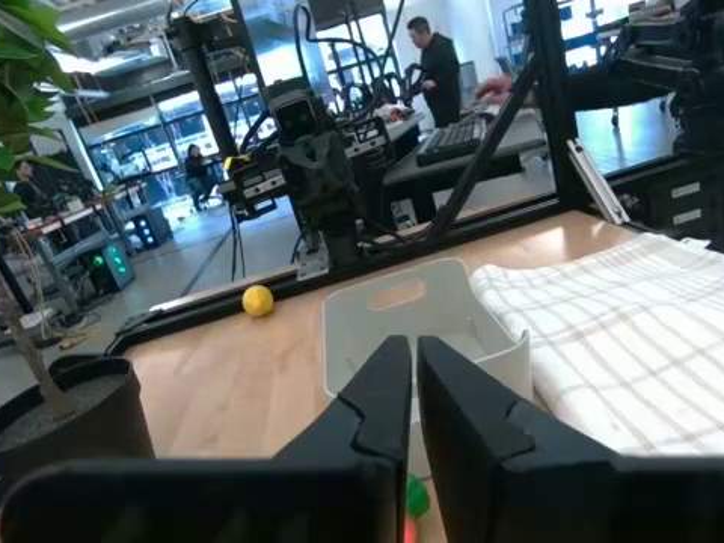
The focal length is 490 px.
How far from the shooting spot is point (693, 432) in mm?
282

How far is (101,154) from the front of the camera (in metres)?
4.60

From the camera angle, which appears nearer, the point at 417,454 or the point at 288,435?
the point at 417,454

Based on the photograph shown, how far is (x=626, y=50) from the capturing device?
920 millimetres

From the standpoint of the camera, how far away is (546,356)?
0.38 m

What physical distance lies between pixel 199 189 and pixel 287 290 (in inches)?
178.23

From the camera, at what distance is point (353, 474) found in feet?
0.12

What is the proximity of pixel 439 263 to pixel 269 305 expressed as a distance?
0.31m

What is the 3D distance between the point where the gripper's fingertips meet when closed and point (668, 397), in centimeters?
28.7

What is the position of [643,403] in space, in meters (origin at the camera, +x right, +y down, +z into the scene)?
(0.186, 0.087, 0.316)

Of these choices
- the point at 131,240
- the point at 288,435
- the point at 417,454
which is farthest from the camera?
the point at 131,240

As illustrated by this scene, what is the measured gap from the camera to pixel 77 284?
4.34 m

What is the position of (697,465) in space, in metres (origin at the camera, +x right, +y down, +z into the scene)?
(0.025, 0.014, 0.035)

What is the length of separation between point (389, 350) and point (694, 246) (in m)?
0.52

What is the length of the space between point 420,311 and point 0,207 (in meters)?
0.35

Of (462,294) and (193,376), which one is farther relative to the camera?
(193,376)

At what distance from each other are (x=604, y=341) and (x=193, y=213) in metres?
5.04

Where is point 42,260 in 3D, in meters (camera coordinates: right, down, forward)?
(-2.604, -0.092, 4.002)

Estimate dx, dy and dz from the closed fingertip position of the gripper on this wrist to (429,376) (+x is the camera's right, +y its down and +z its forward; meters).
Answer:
(0.000, -0.001, -0.019)

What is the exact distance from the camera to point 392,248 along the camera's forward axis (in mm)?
765

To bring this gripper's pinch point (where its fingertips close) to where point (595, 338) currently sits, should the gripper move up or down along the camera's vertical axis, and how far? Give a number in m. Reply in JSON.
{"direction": "down", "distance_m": 0.034}

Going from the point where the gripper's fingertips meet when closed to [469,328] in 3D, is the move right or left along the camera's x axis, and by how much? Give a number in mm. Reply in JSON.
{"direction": "right", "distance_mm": 93}

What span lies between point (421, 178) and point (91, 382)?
0.79m

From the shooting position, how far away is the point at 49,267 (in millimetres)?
4002

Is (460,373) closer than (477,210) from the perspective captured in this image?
Yes

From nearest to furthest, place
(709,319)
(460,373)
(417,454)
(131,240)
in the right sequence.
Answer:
1. (460,373)
2. (417,454)
3. (709,319)
4. (131,240)

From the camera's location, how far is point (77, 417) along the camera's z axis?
1.130 feet
